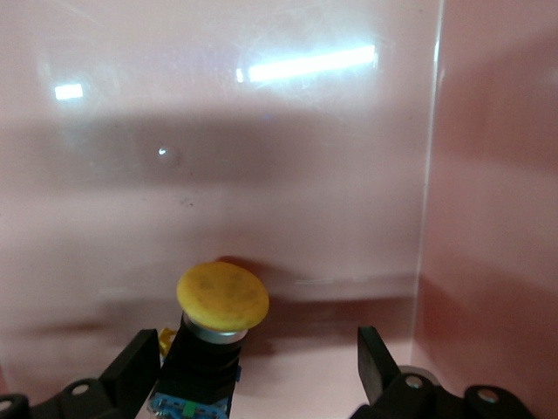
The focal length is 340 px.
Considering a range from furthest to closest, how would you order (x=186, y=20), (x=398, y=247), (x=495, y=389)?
(x=398, y=247) → (x=186, y=20) → (x=495, y=389)

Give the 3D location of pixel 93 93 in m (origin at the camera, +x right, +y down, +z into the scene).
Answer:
(-0.076, -0.047, 0.135)

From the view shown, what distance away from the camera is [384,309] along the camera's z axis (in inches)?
6.47

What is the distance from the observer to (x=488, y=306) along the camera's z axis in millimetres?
118

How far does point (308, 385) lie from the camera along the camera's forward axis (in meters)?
0.180

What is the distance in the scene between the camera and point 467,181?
0.123 metres

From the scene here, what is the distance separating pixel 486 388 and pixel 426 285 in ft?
0.199

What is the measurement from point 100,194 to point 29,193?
0.106 ft

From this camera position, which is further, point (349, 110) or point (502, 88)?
point (349, 110)

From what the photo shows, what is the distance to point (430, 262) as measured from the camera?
0.151 m

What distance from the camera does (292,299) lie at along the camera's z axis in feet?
0.536

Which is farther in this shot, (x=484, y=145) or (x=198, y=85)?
(x=198, y=85)

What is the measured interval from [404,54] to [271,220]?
0.279ft

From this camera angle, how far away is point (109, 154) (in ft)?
0.468

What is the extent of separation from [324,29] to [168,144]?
0.252 ft

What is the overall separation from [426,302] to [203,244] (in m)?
0.107

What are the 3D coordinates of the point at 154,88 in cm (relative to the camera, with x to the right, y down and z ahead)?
(-5.0, -4.9, 13.4)

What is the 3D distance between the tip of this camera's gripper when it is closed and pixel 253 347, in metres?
0.014

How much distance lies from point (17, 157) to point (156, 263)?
7.4cm

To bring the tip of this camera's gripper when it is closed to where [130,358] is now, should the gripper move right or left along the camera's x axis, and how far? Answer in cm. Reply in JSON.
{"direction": "left", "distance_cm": 4.5}

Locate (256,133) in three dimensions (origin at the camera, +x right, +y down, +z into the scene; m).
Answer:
(-0.010, -0.032, 0.139)

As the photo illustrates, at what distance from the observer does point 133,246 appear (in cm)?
15.6

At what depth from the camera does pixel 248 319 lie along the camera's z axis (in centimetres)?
14.0

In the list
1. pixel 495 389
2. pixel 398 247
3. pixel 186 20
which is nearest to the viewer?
pixel 495 389

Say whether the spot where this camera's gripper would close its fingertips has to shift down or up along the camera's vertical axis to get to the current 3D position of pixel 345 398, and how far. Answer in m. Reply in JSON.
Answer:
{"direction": "down", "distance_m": 0.042}

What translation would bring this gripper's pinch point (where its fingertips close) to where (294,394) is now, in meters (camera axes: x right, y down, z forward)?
(0.018, 0.040, 0.018)
